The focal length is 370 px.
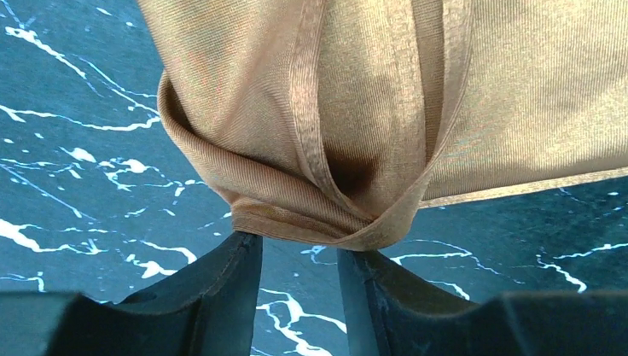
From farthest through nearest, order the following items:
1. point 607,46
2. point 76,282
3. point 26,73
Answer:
point 76,282
point 26,73
point 607,46

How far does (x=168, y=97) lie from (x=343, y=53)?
6.2cm

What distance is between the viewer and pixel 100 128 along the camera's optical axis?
137 mm

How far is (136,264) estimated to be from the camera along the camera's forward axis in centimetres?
17.2

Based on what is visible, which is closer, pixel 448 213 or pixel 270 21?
pixel 270 21

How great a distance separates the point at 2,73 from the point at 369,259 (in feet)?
0.471

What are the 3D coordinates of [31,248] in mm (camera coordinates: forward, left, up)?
(174, 138, -34)

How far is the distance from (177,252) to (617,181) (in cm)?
17.5

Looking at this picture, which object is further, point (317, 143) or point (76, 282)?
point (76, 282)

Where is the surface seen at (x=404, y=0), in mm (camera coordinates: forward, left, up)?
(99, -24, 47)

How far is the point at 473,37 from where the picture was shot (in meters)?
0.104

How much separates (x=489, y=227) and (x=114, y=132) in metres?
0.148

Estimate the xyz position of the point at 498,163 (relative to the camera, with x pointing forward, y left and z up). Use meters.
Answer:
(0.124, -0.061, 0.005)

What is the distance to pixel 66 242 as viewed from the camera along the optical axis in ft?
0.556

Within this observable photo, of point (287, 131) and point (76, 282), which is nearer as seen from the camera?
point (287, 131)

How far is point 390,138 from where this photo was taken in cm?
11.2

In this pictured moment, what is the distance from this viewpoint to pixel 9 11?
118 mm

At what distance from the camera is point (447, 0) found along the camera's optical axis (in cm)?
9.7

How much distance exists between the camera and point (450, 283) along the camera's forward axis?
0.161 meters

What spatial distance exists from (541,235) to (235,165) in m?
0.119

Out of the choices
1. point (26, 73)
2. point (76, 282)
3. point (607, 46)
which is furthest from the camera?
point (76, 282)

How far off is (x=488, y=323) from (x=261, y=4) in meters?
0.099

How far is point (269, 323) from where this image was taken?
186mm
